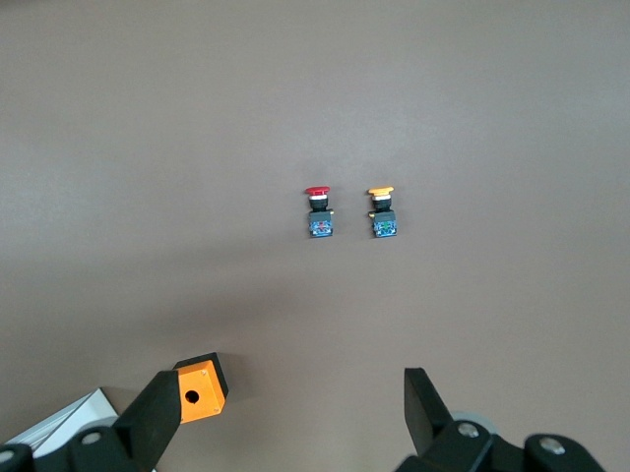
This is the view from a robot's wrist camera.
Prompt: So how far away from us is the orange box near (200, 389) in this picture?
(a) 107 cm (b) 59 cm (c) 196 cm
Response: (b) 59 cm

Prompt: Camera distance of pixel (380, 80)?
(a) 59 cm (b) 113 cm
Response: (a) 59 cm

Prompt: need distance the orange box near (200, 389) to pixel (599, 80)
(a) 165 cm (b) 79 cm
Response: (b) 79 cm

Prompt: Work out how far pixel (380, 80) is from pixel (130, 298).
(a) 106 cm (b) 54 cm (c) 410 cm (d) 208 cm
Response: (b) 54 cm

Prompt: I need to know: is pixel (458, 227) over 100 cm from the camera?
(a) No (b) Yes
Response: (a) No

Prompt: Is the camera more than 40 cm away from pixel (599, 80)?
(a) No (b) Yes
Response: (b) Yes

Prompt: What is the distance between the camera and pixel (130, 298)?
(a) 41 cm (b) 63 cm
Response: (b) 63 cm

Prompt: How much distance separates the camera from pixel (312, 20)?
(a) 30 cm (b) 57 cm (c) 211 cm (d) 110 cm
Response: (b) 57 cm

